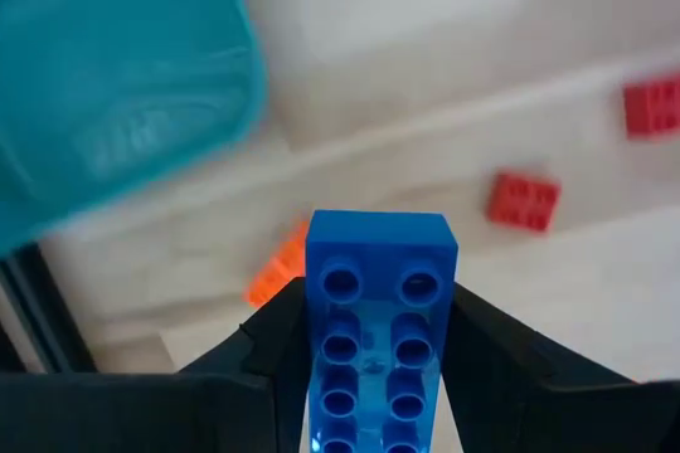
is the red square block at pixel 524,199 over 2 centimeters wide
(yes/no)
Answer: yes
Who's farther from the camera here, the red square block at pixel 524,199 or the blue rectangular plastic block at pixel 378,253?
Answer: red square block
